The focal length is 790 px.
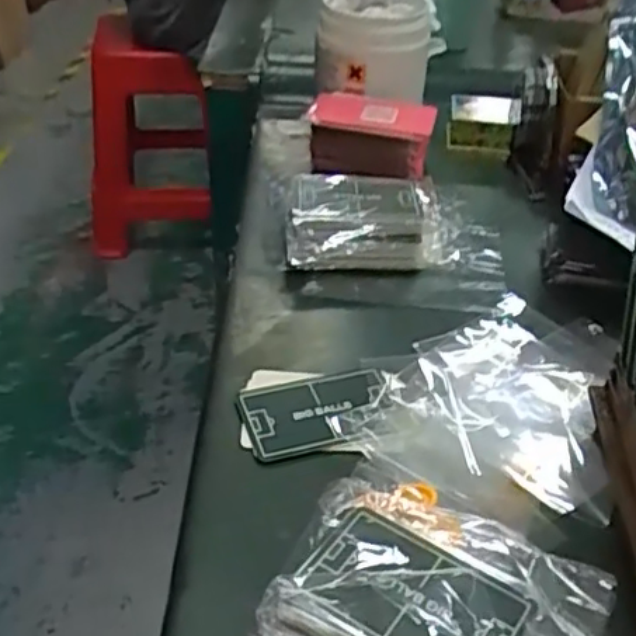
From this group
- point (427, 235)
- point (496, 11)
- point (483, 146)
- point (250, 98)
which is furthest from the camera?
point (496, 11)

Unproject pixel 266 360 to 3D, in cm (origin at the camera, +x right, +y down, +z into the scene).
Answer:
(-3.0, 2.4, 45.2)

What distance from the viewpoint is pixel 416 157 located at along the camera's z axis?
63.1cm

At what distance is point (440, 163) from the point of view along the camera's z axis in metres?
0.715

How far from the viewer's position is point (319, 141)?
24.75 inches

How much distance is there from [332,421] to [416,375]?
0.058 m

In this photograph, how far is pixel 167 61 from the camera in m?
1.790

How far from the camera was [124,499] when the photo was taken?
134.3 centimetres

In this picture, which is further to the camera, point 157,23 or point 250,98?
point 157,23

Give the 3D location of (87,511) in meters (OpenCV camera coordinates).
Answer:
(-0.392, 0.330, 1.326)

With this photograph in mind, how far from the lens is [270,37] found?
865mm

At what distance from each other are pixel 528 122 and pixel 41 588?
38.83 inches

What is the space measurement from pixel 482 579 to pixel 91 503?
1.152m

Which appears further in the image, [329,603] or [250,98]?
[250,98]

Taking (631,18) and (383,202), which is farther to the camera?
(631,18)

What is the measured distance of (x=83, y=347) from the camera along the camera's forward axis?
170.2 centimetres

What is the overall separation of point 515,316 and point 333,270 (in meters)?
0.121

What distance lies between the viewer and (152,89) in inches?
74.24

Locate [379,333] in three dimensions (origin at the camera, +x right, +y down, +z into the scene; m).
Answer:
(0.037, 0.009, 0.467)

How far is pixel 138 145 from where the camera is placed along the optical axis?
7.618ft

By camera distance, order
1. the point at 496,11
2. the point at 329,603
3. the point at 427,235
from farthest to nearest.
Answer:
the point at 496,11 → the point at 427,235 → the point at 329,603

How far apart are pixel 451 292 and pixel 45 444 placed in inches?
44.01

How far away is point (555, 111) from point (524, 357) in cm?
29.7
